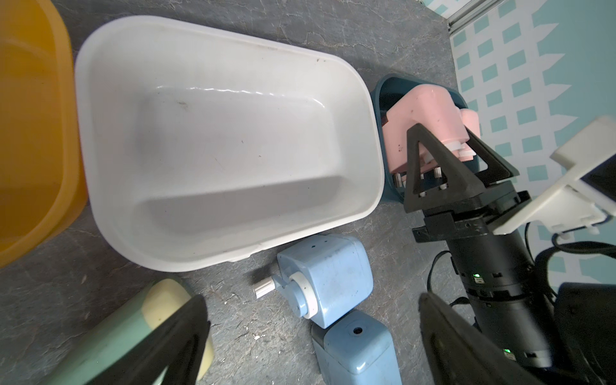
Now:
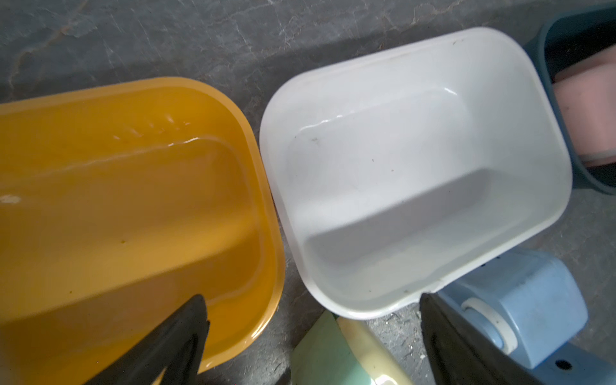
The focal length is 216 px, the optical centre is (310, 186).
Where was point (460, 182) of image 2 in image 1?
[319, 183]
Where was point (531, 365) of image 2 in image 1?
[325, 325]
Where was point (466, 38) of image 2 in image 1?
[326, 59]
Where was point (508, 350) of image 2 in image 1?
[310, 314]
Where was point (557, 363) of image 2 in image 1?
[355, 330]
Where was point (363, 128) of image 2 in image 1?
[239, 111]
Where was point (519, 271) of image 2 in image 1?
[331, 248]
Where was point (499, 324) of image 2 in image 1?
[305, 290]
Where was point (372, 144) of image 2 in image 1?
[244, 128]
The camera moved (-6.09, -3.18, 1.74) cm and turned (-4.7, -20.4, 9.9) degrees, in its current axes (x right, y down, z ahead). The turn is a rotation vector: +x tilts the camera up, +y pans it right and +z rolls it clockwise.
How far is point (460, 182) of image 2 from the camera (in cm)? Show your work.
In image 1: (319, 183)
Lens distortion: small
Without the rotation = (319, 183) rotated by (4.7, 20.4, -9.9) degrees = (398, 155)
Shift in x = 398 − 460 = -62 px
Pixels from centre = 398 − 310 = 88 px
Depth = (focal length × move right − pixels from centre × move ahead) / shift = (216 × (-6.09) − 88 × 1.74) / (-62) = (-1315.44 − 153.12) / (-62) = -1468.56 / (-62) = 23.7 cm
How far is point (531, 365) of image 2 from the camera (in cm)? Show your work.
In image 1: (325, 325)
Lens distortion: small, but non-square pixels can throw off triangulation
Depth ≈ 14.4 cm
